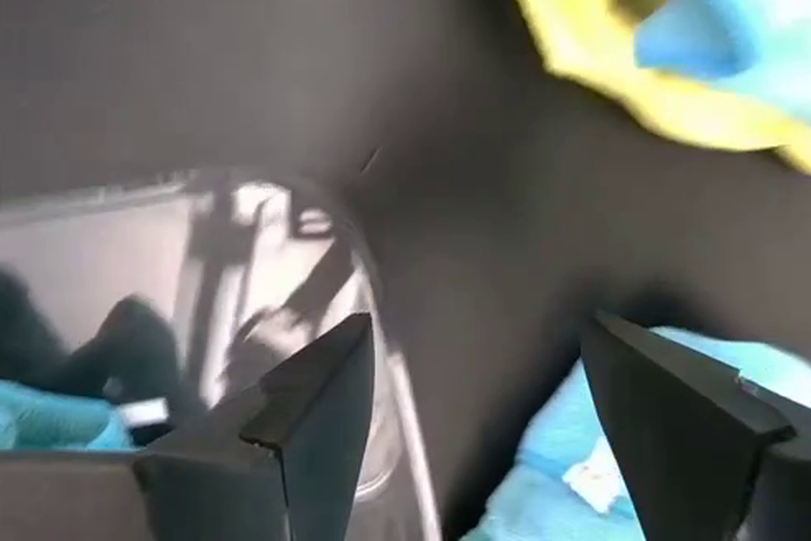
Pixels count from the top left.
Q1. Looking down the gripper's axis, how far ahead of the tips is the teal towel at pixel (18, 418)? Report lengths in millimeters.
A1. Something like 43 millimeters.

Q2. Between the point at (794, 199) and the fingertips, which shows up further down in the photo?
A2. The fingertips are further down in the photo.

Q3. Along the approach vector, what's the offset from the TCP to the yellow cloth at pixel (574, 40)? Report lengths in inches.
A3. Approximately 3.9 inches.

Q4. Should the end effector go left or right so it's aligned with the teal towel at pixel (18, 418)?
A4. Should be left.

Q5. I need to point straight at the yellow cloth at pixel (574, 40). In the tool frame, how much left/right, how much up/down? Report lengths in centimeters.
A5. Move the gripper 4.0 centimeters to the right and 6.1 centimeters up.

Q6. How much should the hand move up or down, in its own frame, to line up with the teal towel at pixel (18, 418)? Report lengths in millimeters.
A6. For the arm to point straight at the teal towel at pixel (18, 418), its up/down shift in the gripper's frame is 52 millimeters down.

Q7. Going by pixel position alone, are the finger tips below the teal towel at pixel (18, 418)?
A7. No.

